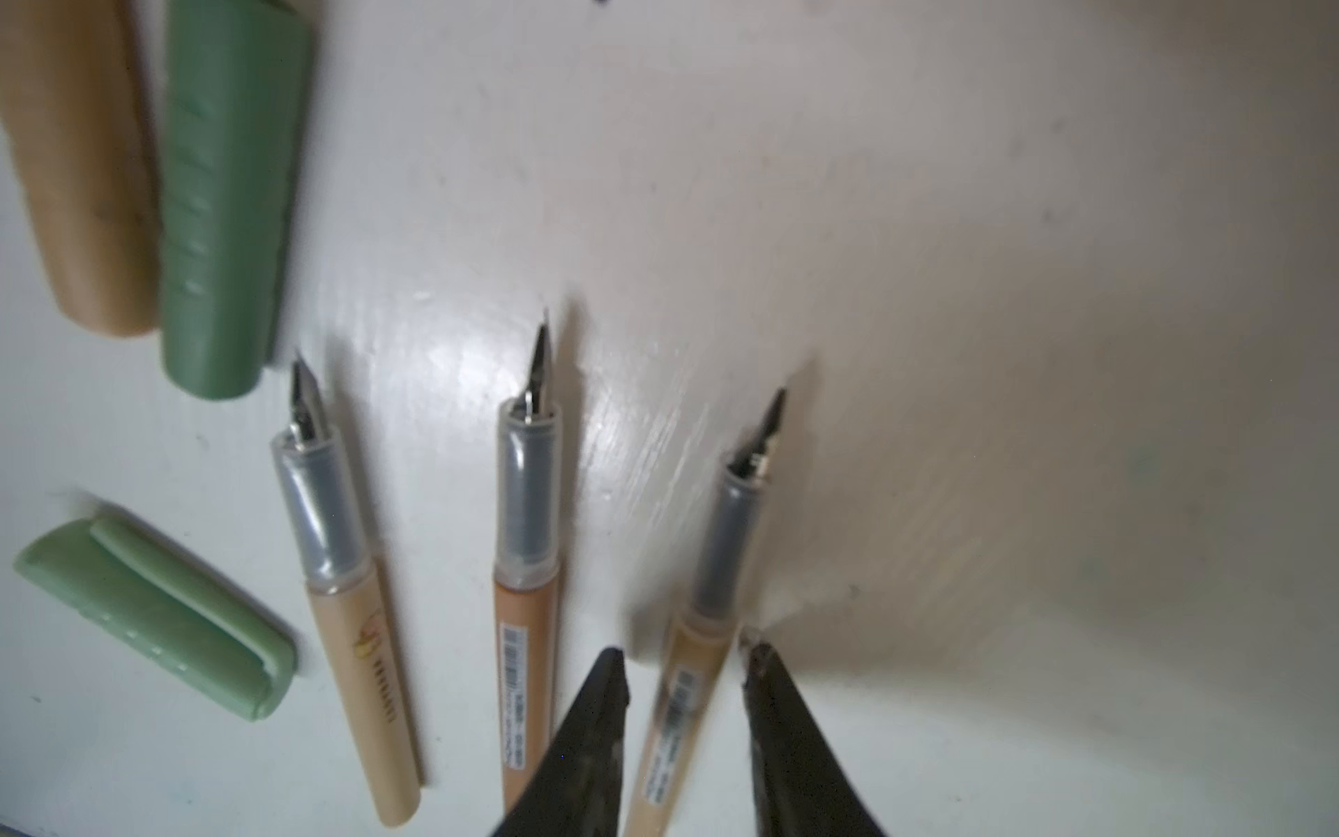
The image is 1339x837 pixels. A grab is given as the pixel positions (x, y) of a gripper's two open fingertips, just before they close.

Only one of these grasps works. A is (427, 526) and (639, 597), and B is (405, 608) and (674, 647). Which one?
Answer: A

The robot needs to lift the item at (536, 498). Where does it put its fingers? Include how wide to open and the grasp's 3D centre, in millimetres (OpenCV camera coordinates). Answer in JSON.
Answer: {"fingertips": [[456, 585], [616, 618]], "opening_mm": 34, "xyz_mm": [-31, 37, 96]}

